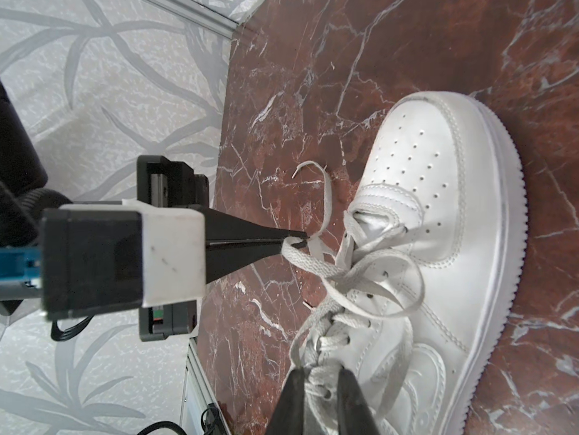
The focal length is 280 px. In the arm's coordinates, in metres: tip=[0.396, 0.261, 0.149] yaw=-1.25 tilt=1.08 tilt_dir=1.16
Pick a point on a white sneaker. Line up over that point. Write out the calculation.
White sneaker: pixel (406, 321)
Going straight down, the gripper lands at: (457, 339)
Gap right in the picture ≈ -0.016 m
Gap up in the picture ≈ 0.009 m
Picture right, in the arm's axes = (cos(yaw), sin(yaw)) = (cos(-1.25), sin(-1.25)) = (0.315, -0.949)
Picture up, in the arm's axes = (-sin(yaw), cos(yaw)) = (0.949, 0.315)
Move = gap right * picture right + gap up * picture up = -0.016 * (0.315, -0.949) + 0.009 * (0.949, 0.315) = (0.004, 0.018) m
Target = tip + move = (0.396, 0.261) + (0.004, 0.018) = (0.400, 0.279) m
Distance to move = sqrt(0.004^2 + 0.018^2) = 0.018 m
Already lined up (within 0.02 m)? 0.018 < 0.02, so yes
